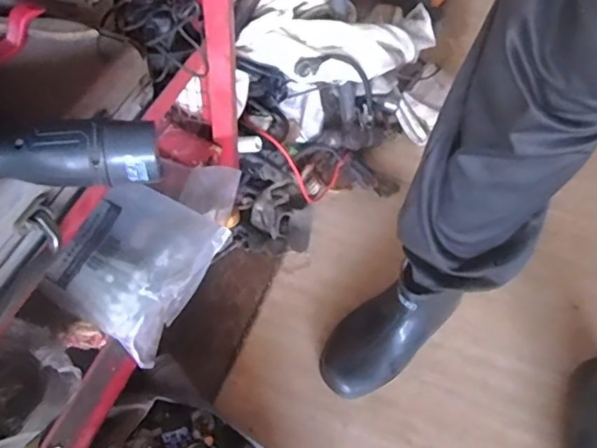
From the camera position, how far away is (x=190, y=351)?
0.75 meters

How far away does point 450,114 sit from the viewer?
614 millimetres

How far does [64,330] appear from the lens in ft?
1.97

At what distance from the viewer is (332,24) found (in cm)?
89.3

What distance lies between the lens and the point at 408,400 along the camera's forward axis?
0.73m

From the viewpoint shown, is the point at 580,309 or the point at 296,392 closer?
the point at 296,392

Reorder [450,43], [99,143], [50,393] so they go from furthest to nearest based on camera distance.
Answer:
[450,43] → [50,393] → [99,143]

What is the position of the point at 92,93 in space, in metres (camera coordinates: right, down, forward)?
(-0.172, -0.109, 0.469)

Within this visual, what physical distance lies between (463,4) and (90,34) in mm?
1003

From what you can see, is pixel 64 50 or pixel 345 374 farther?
pixel 345 374

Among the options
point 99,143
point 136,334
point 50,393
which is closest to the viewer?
point 99,143

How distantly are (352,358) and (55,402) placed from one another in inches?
14.16

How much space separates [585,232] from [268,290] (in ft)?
1.79

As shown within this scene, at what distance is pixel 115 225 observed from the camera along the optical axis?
62.7 cm

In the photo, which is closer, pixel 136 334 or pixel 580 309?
pixel 136 334

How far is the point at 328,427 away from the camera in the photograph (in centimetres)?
70.8

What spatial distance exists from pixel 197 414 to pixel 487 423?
1.216ft

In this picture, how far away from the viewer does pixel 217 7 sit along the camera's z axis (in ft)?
1.82

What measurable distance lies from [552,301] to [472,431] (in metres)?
0.25

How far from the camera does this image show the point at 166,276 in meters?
0.59

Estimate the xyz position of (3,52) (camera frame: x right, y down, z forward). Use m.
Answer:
(-0.253, -0.147, 0.483)

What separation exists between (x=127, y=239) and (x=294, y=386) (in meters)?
0.29

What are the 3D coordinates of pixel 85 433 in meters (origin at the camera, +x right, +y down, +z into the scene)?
(-0.220, 0.216, 0.579)
